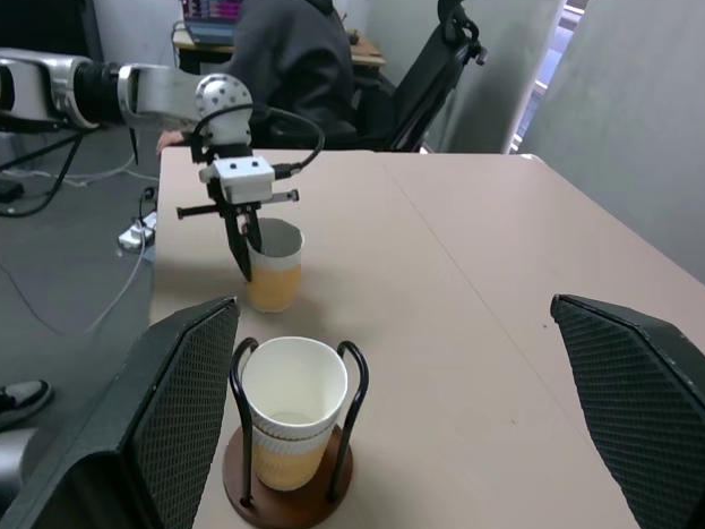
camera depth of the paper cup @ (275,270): 45.7 centimetres
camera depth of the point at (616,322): 8.2 centimetres
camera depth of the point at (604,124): 102.8 centimetres
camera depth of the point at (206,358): 8.4 centimetres
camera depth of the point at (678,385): 6.7 centimetres
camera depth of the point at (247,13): 109.7 centimetres
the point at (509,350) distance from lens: 50.2 centimetres
